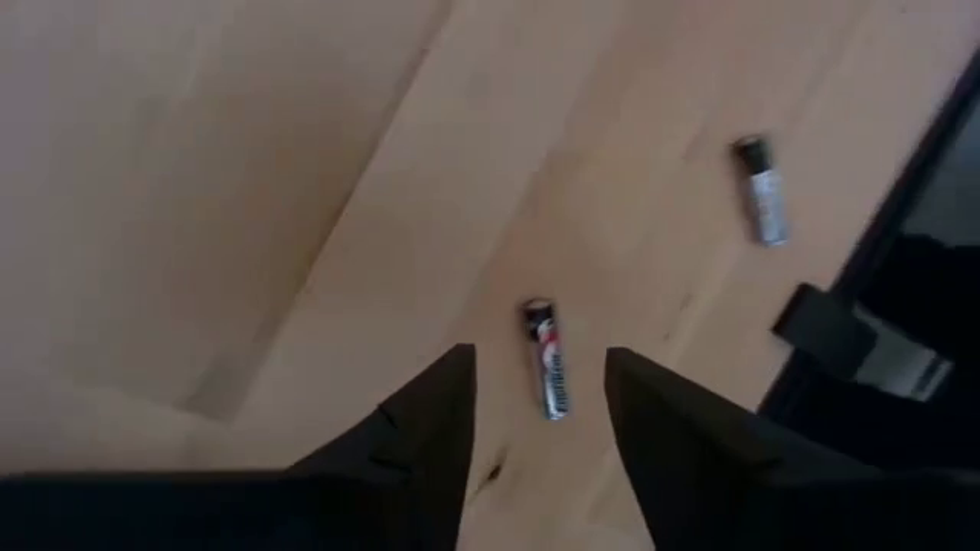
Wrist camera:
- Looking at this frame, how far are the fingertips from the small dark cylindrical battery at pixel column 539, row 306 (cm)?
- roughly 6.4 cm
